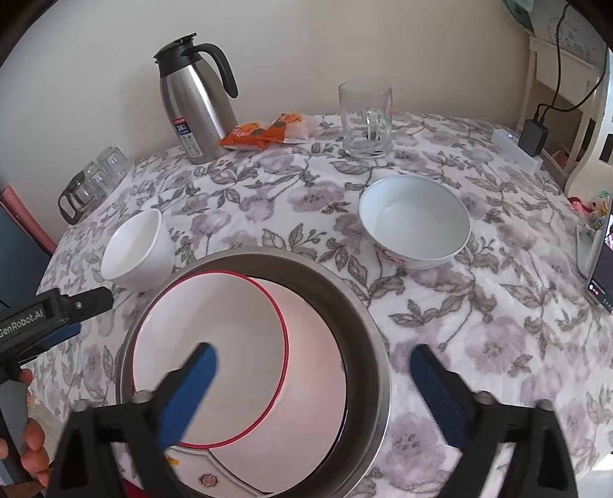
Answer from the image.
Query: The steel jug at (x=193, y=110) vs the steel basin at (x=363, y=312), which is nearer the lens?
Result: steel basin
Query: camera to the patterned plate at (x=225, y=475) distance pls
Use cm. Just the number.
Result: 11.8
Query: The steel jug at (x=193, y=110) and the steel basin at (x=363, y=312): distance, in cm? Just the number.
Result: 44.9
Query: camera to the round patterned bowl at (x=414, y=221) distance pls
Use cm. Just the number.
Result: 25.3
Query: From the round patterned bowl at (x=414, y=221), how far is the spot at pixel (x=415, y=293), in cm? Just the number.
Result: 7.9
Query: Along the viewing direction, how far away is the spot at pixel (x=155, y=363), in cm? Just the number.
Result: 17.1
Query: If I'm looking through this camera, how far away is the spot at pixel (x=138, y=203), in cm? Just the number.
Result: 44.1
